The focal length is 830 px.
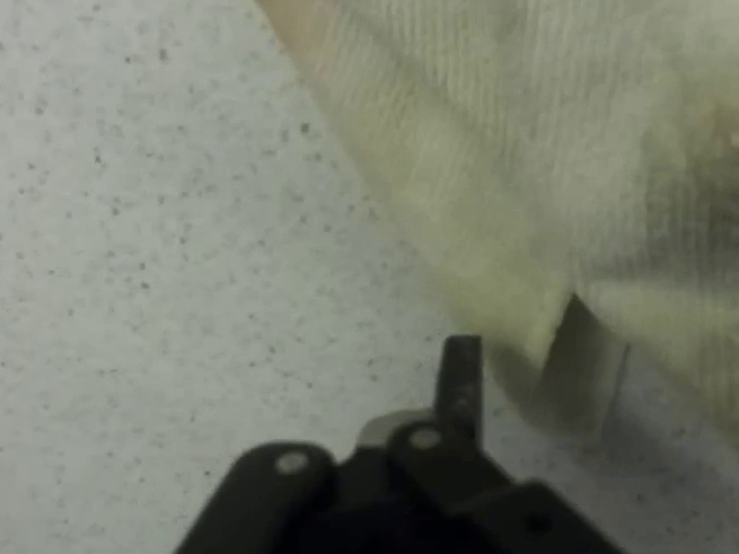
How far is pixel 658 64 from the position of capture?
144 millimetres

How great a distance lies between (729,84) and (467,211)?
6.0cm

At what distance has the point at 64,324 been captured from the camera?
9.53 inches

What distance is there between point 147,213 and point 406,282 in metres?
0.07

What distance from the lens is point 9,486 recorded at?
0.28 meters

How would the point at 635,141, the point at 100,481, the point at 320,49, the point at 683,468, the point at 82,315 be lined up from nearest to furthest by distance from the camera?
1. the point at 635,141
2. the point at 320,49
3. the point at 683,468
4. the point at 82,315
5. the point at 100,481

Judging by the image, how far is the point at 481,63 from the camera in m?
0.16

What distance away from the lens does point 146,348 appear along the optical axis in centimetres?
23.6

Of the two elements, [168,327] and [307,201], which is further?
[168,327]

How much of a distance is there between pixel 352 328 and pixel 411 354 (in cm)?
1.6

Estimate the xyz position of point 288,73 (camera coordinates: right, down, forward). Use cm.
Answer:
(-1.7, -4.5, 18.7)

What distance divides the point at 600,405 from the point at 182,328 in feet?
0.36

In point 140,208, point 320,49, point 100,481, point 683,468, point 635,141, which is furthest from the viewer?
point 100,481

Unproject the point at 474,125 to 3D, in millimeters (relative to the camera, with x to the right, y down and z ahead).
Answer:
(21, -30, 164)

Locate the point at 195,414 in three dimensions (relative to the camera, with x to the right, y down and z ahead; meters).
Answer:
(-0.047, 0.038, 0.241)

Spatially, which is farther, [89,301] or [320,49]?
[89,301]

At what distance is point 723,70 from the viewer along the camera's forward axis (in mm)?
138

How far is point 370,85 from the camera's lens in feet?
0.56

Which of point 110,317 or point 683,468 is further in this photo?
point 110,317

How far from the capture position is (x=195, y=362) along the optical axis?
0.762 ft

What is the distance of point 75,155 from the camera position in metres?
0.22

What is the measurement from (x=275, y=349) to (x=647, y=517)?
0.10m

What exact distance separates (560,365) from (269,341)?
0.08 metres
